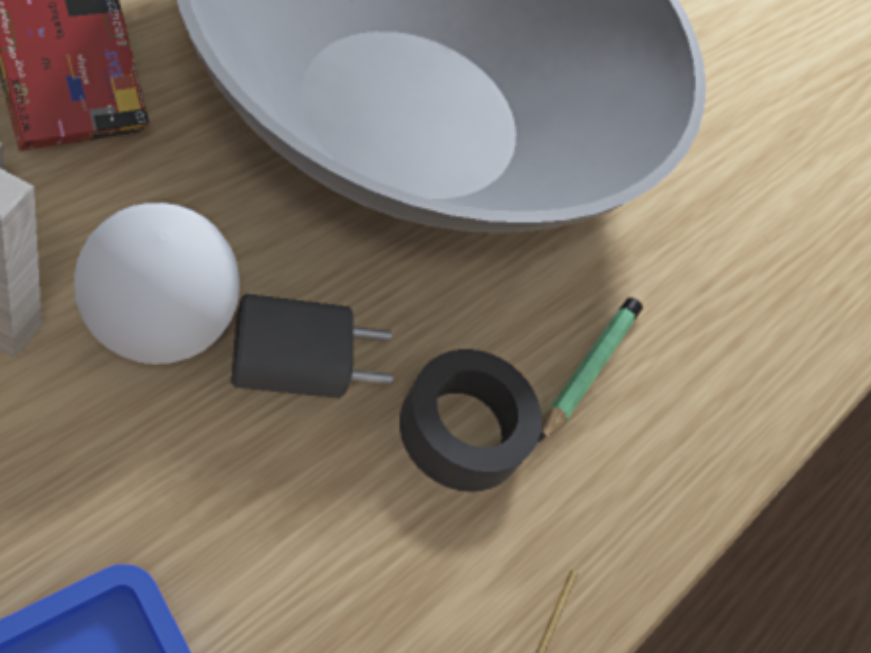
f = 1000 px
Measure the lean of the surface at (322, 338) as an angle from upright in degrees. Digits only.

90

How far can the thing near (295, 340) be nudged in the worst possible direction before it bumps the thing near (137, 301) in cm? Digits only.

0.3

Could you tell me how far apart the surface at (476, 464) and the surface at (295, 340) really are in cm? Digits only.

7.9

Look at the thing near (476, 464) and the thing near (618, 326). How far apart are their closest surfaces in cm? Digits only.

0.4

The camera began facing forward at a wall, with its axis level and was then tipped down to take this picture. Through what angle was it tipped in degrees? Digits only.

54

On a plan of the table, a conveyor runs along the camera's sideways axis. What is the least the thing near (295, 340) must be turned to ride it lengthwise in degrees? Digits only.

2

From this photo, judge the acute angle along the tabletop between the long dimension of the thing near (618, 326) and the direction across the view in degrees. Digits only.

56

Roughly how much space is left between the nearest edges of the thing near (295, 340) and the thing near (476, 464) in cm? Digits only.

0.7

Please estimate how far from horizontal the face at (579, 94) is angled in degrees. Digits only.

44

